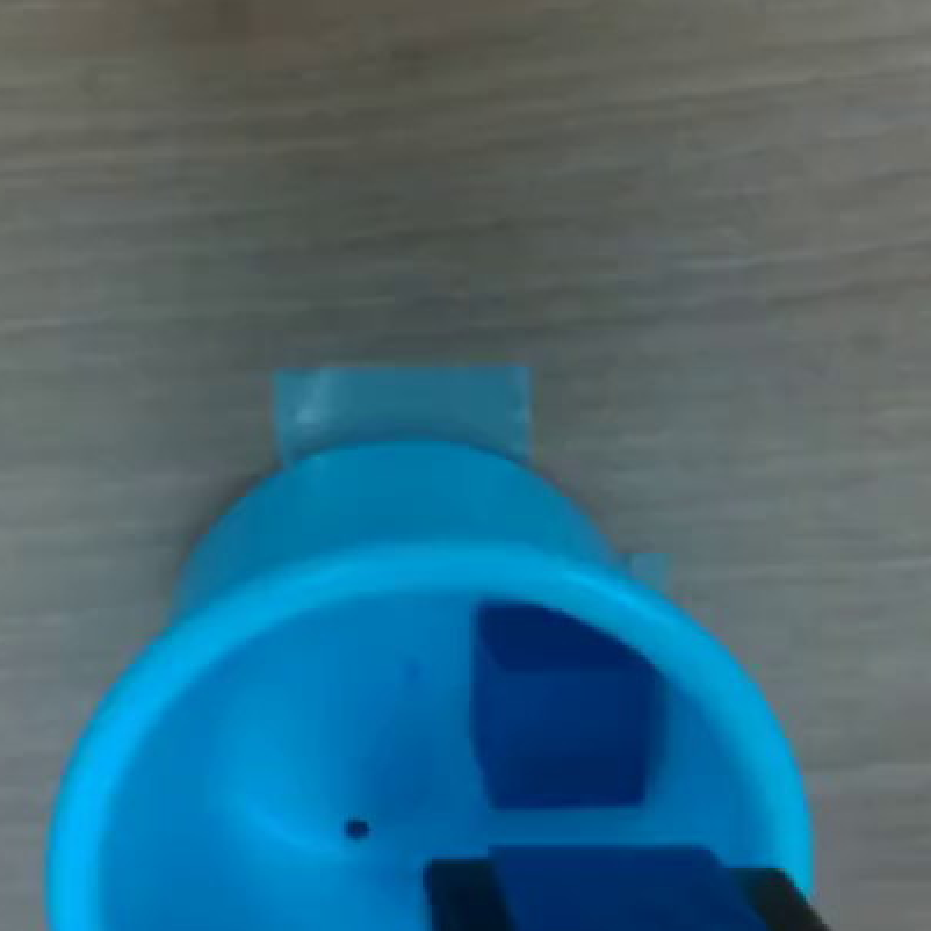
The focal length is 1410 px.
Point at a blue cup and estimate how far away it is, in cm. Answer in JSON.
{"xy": [265, 783], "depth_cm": 25.8}
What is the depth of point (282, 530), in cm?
20.4
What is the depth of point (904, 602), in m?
0.256
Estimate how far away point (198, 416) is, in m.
0.246
